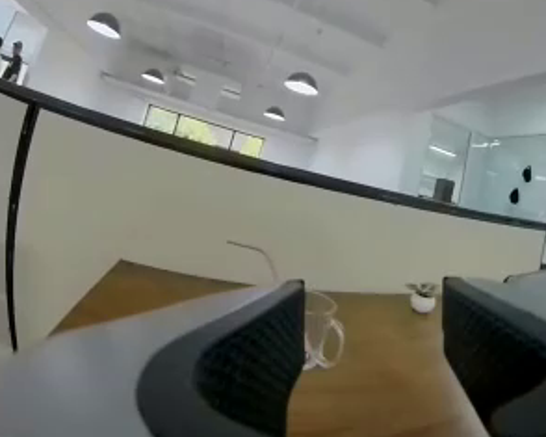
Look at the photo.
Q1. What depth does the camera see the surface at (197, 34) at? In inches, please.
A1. 193 in

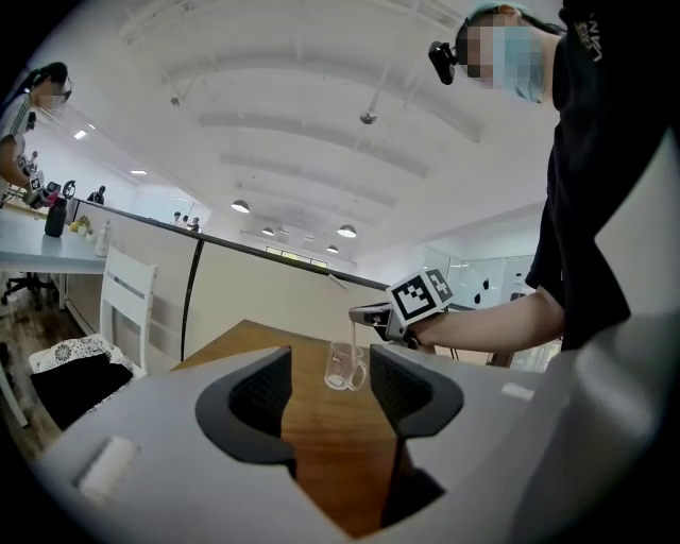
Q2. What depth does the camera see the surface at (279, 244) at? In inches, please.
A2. 260 in

